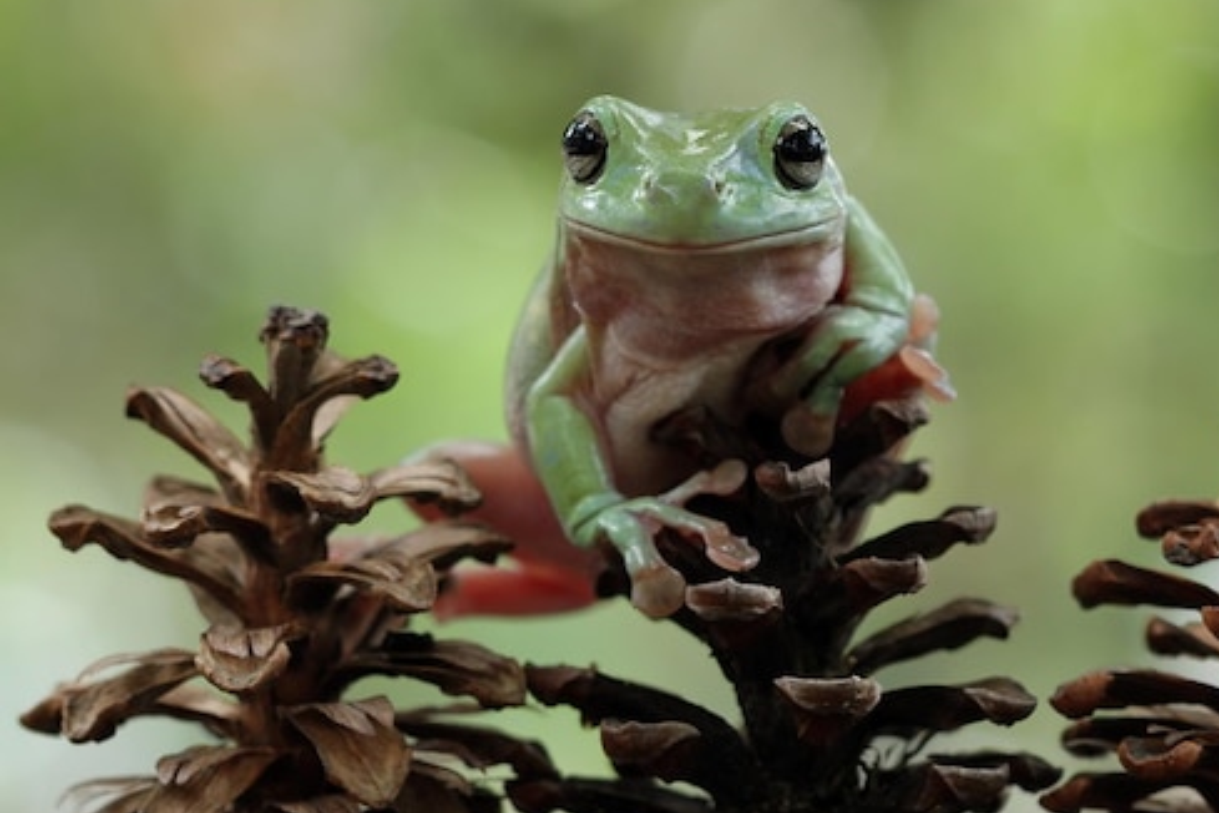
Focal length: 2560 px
How much distance separates the camera from the green tree frog in inches? Leave out the unit.
Answer: 8.8
From this vantage point, how far off is point <644, 554> in inches? Leave out the unit.
Answer: 8.3
Where along the depth axis is point <841, 599>, counting from the camera in inches? Leave out the unit.
Answer: 8.3
Where along the depth axis is point <811, 577>, counting from the camera in inches? Leave out the unit.
Answer: 8.3
Work out how far point <307, 741> is from the camera's viewpoint. [inches] Leave out the unit.
Answer: 8.2
